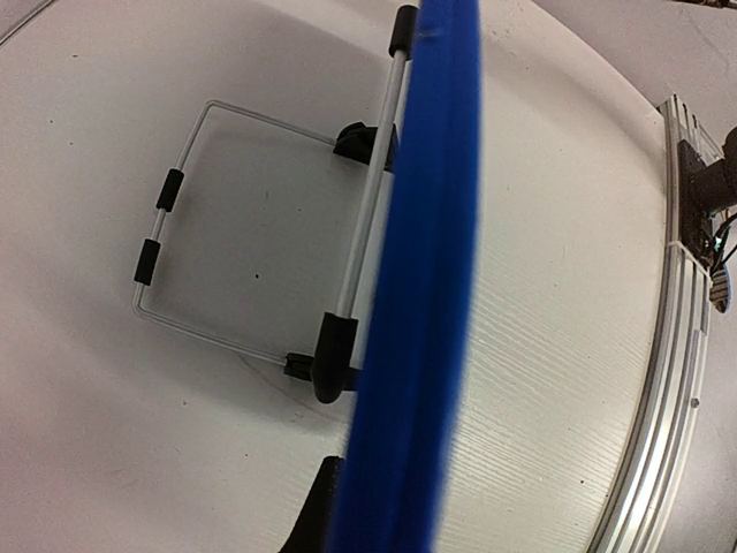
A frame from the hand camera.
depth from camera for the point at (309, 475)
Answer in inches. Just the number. 8.5
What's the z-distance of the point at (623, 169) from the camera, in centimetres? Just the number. 37.3
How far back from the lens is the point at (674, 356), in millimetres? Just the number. 308
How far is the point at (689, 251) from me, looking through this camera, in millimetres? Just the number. 356
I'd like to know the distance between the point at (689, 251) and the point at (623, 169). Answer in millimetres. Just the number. 132
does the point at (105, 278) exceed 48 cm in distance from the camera No.
